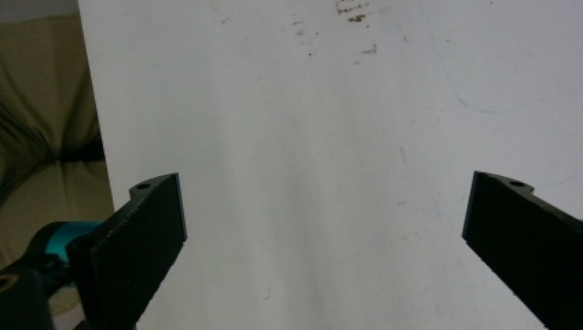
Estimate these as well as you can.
Prompt: Compared with the spot at pixel (54, 162), is the spot at pixel (546, 216) closer to the camera? (Y/N)
Response: Y

Prompt: At what distance from the camera does the spot at pixel (403, 201) appear? (Unit: millimeters) Roughly is fine. Say it as you would aloud.
Response: Two hundred forty-one millimetres

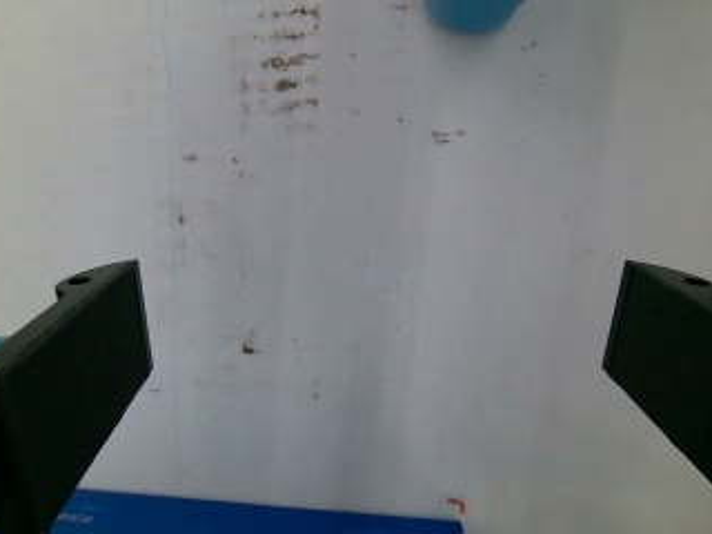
Prompt: At what distance from the camera does the spot at pixel (530, 337) appear? (Unit: millimeters) Roughly is fine. Say it as you would aloud.
Response: Two hundred forty-four millimetres

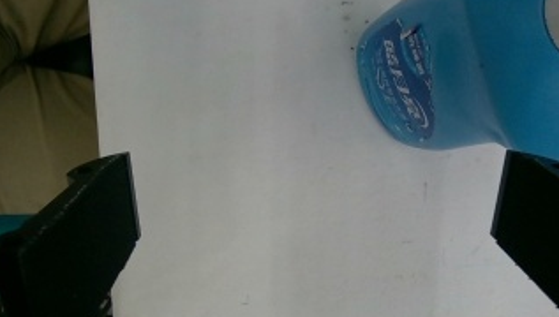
Prompt: At what distance from the camera does the spot at pixel (360, 113) appear? (Unit: millimeters) Roughly is fine. Say it as you would aloud.
Response: Two hundred eighty millimetres

